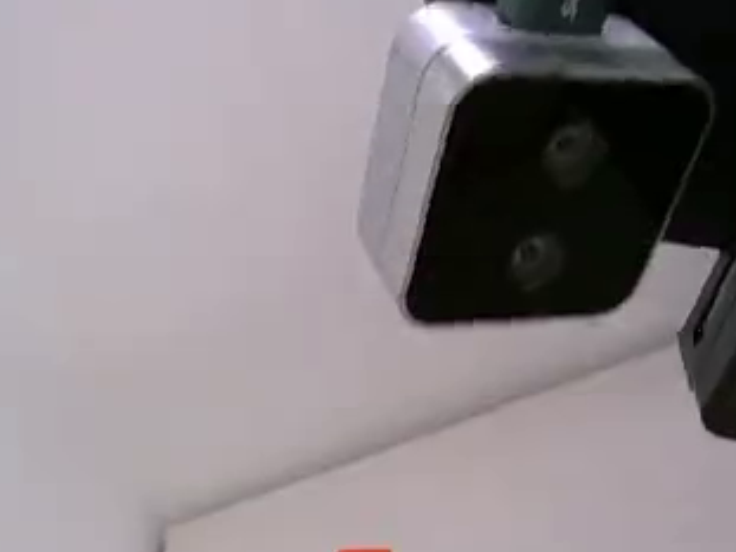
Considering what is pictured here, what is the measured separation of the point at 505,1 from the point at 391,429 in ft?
3.029

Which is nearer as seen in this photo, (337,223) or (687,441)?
(687,441)

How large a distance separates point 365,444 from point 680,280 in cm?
38.7

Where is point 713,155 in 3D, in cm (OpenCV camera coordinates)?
(5.6, -1.9, 14.9)

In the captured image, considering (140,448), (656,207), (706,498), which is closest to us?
(656,207)

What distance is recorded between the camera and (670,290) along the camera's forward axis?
39.02 inches

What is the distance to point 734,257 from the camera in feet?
0.524

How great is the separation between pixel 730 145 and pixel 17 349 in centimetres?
83.7

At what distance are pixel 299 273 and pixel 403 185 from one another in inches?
32.52

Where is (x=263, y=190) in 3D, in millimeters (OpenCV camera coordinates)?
(-102, -82, 918)

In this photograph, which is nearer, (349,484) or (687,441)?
(687,441)

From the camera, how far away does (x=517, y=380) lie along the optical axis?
101.7cm

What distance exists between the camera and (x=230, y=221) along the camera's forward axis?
92.6cm

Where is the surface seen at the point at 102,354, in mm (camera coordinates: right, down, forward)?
(-276, 82, 963)

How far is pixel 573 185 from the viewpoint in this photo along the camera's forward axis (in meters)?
0.129

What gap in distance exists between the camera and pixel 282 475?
103.4 cm

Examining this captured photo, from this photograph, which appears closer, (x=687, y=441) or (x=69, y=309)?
(x=687, y=441)

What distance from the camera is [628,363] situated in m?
1.010

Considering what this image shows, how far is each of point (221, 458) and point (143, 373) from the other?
132 millimetres

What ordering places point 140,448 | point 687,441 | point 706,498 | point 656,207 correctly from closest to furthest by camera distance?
point 656,207
point 706,498
point 687,441
point 140,448

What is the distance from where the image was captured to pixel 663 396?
0.927 meters

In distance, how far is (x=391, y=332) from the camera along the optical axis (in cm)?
98.5

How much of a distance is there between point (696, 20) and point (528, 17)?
0.029 meters
